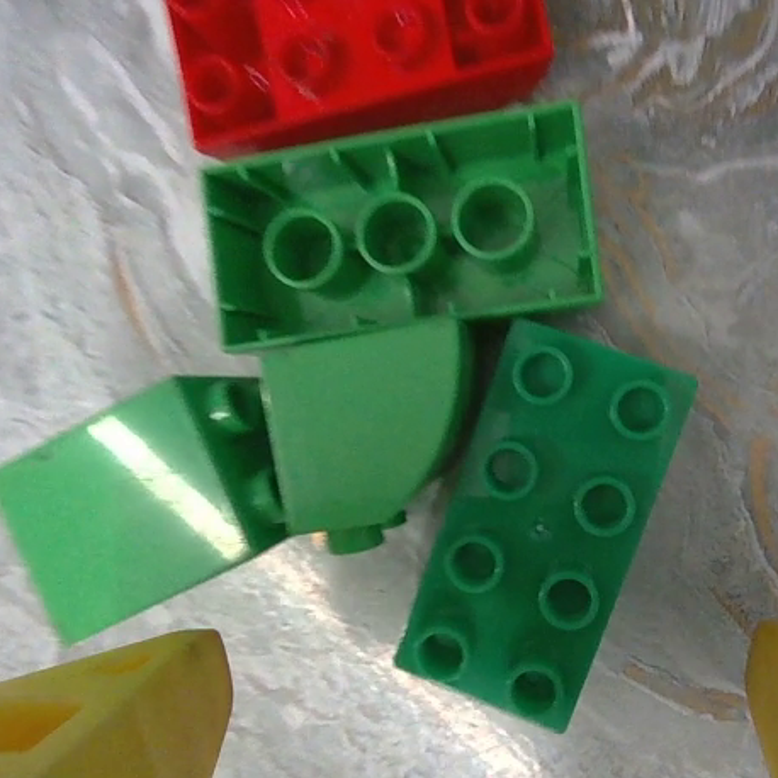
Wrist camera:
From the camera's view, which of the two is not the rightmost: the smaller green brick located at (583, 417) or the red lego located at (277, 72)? The red lego.
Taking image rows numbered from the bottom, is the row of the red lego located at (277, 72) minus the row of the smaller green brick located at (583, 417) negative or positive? Positive.
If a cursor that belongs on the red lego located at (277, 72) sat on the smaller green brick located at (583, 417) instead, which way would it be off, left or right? Right.
